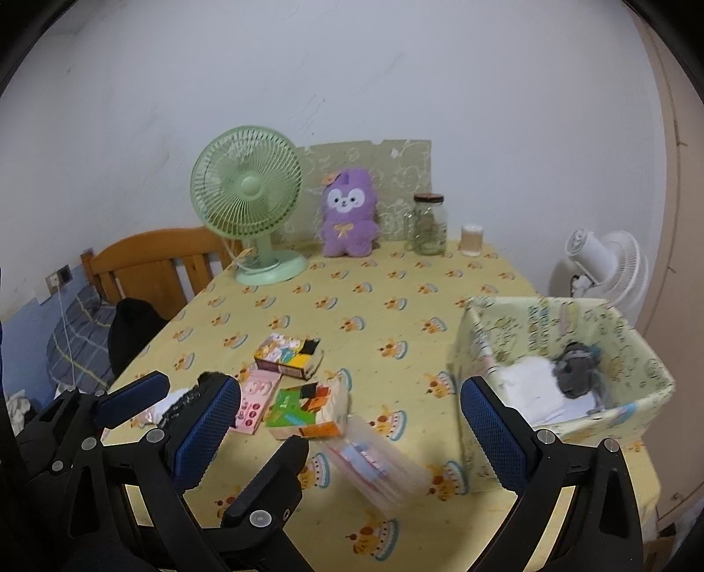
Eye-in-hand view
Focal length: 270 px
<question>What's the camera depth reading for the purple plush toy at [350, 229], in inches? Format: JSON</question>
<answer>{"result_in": 24.2}</answer>
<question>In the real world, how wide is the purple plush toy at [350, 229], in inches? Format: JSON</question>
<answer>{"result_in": 4.8}</answer>
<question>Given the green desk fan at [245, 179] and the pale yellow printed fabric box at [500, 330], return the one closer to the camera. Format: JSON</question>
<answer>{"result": "pale yellow printed fabric box"}</answer>
